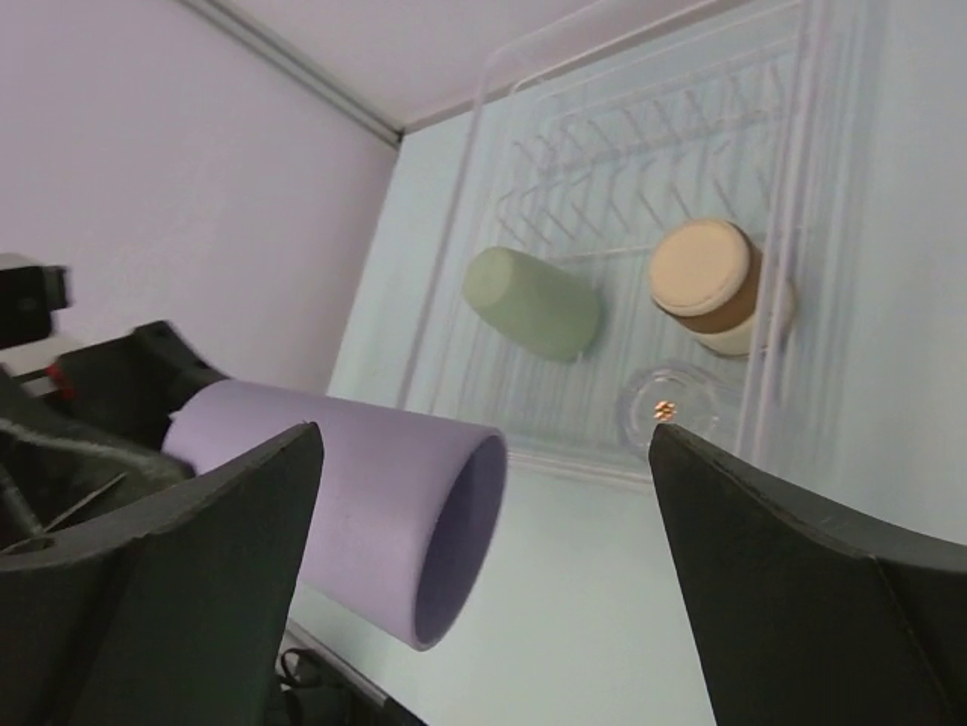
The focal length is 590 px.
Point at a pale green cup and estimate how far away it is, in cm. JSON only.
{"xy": [532, 303], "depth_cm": 45.4}
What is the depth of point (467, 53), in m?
0.747
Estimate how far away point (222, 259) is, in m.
0.808
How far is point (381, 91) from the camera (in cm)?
87.6
